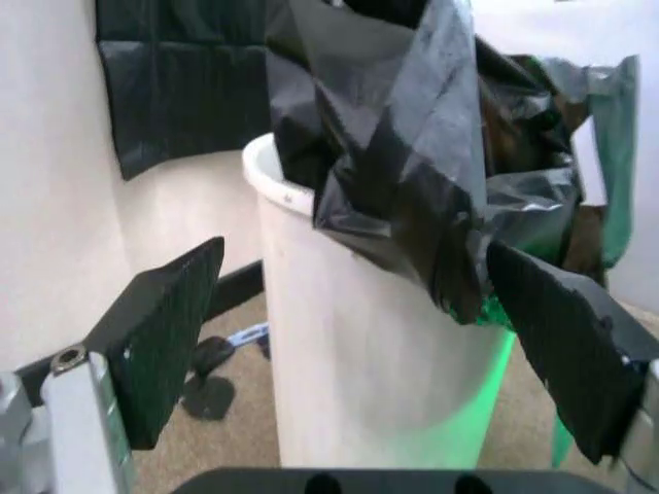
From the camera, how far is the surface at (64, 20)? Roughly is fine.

I'd estimate 0.36 m.

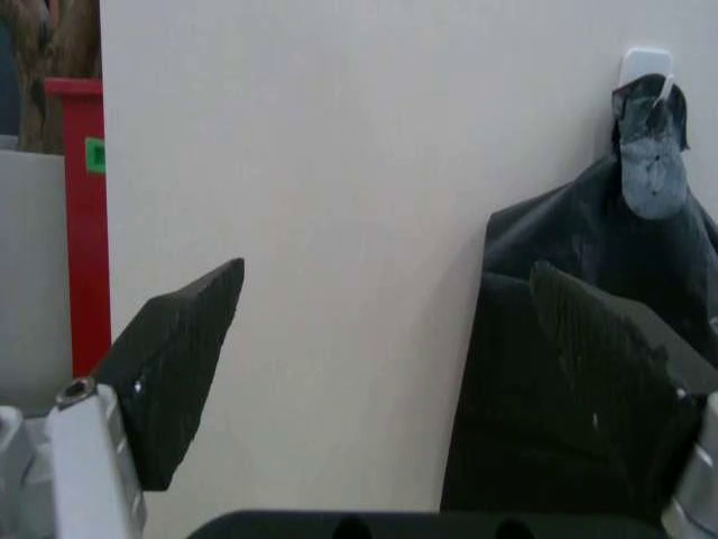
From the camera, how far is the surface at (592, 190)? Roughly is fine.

I'd estimate 0.39 m.

